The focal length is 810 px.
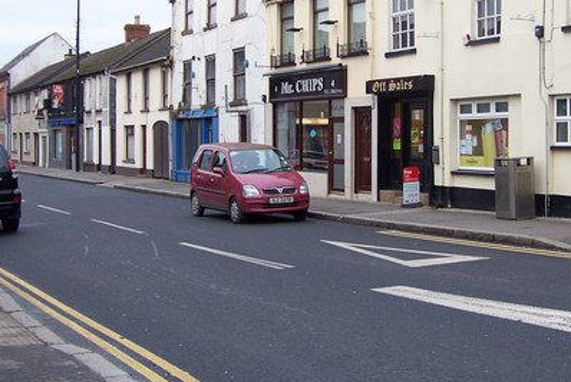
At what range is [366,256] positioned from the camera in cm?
1199

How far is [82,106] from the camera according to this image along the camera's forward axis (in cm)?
4726

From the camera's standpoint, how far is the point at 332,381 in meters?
5.84

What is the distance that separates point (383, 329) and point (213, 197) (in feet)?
39.3

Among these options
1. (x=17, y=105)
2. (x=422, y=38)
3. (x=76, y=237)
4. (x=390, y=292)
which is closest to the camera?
(x=390, y=292)

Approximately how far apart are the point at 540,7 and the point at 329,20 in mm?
8059

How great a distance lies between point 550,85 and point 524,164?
1638 millimetres

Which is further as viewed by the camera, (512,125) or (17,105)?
(17,105)

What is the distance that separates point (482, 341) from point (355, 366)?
4.18 feet

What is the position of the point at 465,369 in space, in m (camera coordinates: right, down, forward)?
(1.33, 1.32, 5.96)

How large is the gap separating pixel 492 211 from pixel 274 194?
4.75m

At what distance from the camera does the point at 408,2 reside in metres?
20.1

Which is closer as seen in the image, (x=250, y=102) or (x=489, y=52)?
(x=489, y=52)

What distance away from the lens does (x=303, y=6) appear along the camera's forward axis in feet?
80.4

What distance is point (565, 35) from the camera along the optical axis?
1519 centimetres

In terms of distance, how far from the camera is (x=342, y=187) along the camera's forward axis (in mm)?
23011

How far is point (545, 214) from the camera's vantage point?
1580 centimetres

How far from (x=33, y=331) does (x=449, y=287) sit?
443 cm

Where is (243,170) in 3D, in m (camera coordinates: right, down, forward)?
(-0.95, -0.47, 18.40)

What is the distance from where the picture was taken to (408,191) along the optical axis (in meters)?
19.0

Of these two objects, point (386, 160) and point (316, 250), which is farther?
point (386, 160)

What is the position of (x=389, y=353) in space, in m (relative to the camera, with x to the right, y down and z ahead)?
(0.83, 1.30, 6.47)

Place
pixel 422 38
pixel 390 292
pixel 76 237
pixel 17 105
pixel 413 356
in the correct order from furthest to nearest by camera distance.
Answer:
pixel 17 105
pixel 422 38
pixel 76 237
pixel 390 292
pixel 413 356
